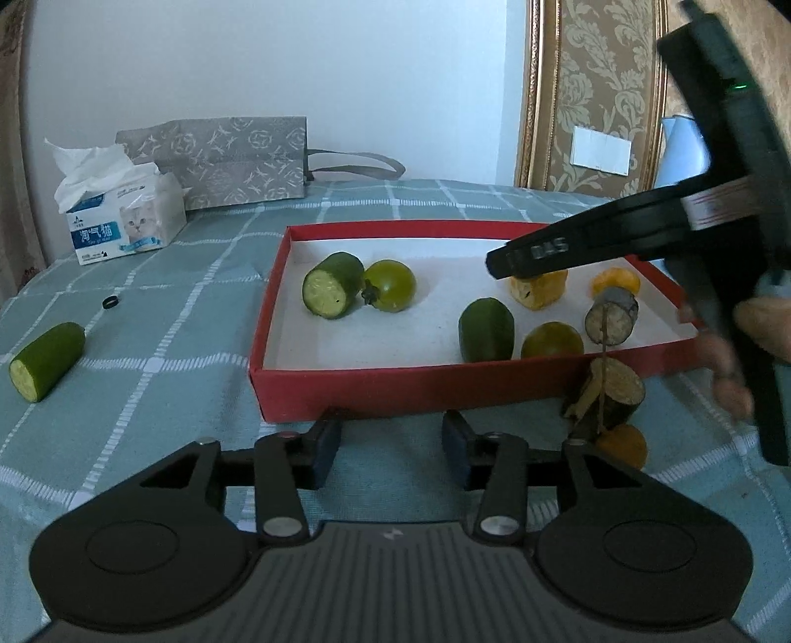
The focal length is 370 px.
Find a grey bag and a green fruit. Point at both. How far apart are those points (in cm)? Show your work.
Grey bag: pixel (242, 159), depth ≈ 43.4 cm
Green fruit: pixel (484, 322), depth ≈ 19.4 cm
Gap in the image plane ≈ 33.9 cm
Depth gap = 43.4 - 19.4 = 24.0 cm
Straight-line distance = sqrt(gap in the image plane^2 + depth gap^2) = sqrt(33.9^2 + 24.0^2) = 41.5 cm
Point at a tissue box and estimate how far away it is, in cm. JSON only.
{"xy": [141, 215], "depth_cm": 31.9}
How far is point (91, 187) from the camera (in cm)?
29.0
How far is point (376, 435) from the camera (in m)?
0.167
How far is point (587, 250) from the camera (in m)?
0.125
